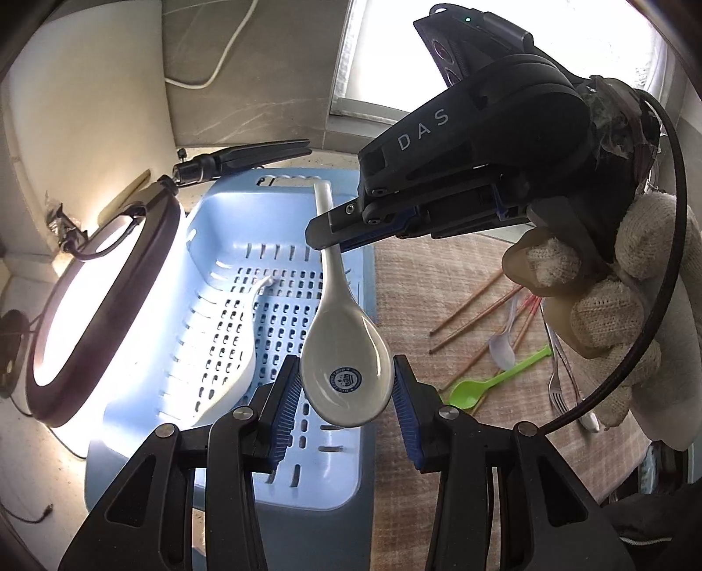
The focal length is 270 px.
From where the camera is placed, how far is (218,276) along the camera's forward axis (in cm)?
26.8

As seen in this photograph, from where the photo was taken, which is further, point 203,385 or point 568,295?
point 203,385

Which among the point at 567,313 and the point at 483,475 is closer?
the point at 483,475

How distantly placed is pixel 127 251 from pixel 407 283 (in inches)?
10.99

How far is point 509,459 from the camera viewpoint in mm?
59

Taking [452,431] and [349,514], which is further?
[349,514]

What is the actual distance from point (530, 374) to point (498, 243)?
0.204 m

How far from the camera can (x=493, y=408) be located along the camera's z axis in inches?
7.98

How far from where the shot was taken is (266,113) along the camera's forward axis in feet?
1.176

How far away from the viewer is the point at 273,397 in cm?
8.8

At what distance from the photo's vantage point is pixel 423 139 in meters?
0.071

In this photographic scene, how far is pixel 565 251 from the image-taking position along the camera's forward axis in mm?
69

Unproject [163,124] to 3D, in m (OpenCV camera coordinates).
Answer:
(-0.308, -0.284, 0.309)

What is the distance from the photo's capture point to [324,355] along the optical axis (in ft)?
0.402

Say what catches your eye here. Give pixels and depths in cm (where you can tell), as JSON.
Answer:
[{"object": "fork", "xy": [555, 386], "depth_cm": 22.4}, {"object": "blue slotted basket", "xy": [219, 245], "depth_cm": 28.3}, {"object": "clear spoon", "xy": [504, 346]}, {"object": "checked mat", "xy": [417, 299], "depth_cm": 26.1}, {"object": "lit ring light", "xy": [101, 307]}, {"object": "green plastic spoon", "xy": [496, 380], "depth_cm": 21.3}]

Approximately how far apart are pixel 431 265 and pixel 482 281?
0.070m

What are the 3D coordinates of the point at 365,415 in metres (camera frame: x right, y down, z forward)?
(0.008, 0.051, 0.103)

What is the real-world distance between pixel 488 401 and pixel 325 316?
7.07 inches
